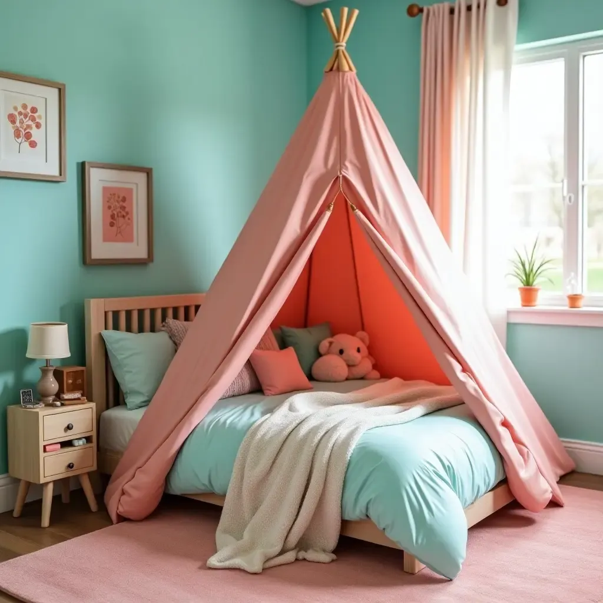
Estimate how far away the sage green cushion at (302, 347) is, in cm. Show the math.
Opposite edges: (309, 326), (309, 378)
Actual size ~ 30.0 cm
Size in pixels = 378 - 326 = 52 px
Focal length ~ 760 px
Depth = focal length * actual size / size in pixels = 760 * 30.0 / 52 = 438.5 cm
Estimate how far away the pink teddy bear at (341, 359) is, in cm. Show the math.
Opposite edges: (311, 374), (379, 374)
Actual size ~ 38.7 cm
Size in pixels = 379 - 311 = 68 px
Depth = focal length * actual size / size in pixels = 760 * 38.7 / 68 = 432.5 cm
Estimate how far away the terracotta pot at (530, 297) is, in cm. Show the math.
Opposite edges: (518, 290), (539, 290)
Actual size ~ 11.8 cm
Size in pixels = 539 - 518 = 21 px
Depth = focal length * actual size / size in pixels = 760 * 11.8 / 21 = 427.0 cm
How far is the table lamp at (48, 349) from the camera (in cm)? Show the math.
Opposite edges: (48, 322), (48, 403)
Actual size ~ 36.7 cm
Size in pixels = 403 - 322 = 81 px
Depth = focal length * actual size / size in pixels = 760 * 36.7 / 81 = 344.3 cm
